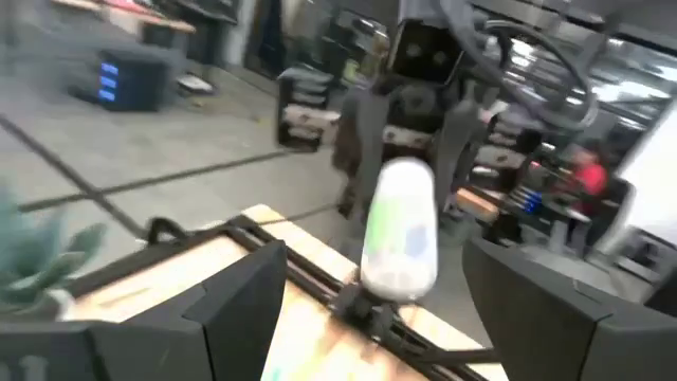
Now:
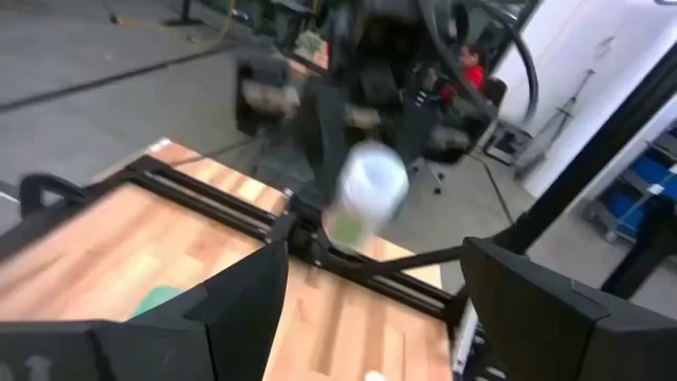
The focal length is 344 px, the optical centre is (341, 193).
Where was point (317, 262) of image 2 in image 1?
[376, 338]
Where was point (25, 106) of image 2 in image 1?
[179, 178]
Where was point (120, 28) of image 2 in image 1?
[259, 125]
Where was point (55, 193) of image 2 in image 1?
[169, 234]
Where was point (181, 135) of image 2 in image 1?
[287, 212]
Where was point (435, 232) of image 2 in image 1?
hidden
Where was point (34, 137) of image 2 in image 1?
[178, 202]
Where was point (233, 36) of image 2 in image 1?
hidden
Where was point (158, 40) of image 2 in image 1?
hidden
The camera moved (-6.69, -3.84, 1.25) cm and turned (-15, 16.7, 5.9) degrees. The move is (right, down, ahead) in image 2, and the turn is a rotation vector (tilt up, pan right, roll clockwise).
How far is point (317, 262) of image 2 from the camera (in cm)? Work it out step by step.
In image 1: (376, 338)
Lens distortion: small
Corrected for the turn = (376, 338) rotated by (15, -16.7, -5.9) degrees = (285, 242)
Shift in x = 285 - 317 = -32 px
Pixels from centre = 285 - 341 = -56 px
Depth = (focal length * move right - pixels from centre * move ahead) / shift = (344 * (-6.69) - (-56) * 1.25) / (-32) = (-2301.36 - (-70)) / (-32) = -2231.36 / (-32) = 69.7 cm
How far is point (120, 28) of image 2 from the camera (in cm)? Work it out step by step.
In image 1: (259, 125)
Lens distortion: small
Corrected for the turn = (259, 125) rotated by (15, -16.7, -5.9) degrees = (112, 24)
Shift in x = 112 - 120 = -8 px, too small to triangulate
Depth by eye: about 350.2 cm
